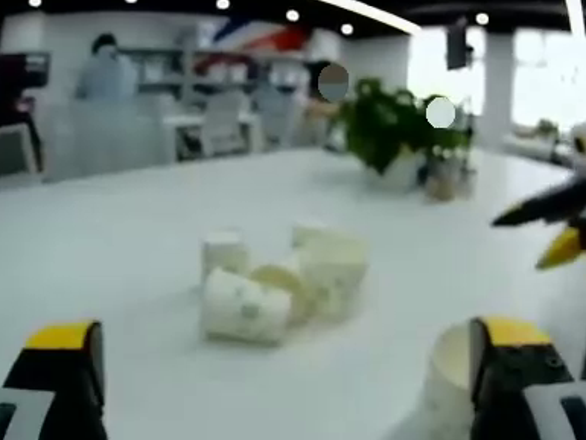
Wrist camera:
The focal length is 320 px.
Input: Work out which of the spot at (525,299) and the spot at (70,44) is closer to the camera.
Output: The spot at (525,299).
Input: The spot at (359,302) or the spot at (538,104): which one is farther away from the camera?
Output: The spot at (538,104).
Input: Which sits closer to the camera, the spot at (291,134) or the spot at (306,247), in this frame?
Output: The spot at (306,247).
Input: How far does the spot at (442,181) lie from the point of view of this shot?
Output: 0.779 m.
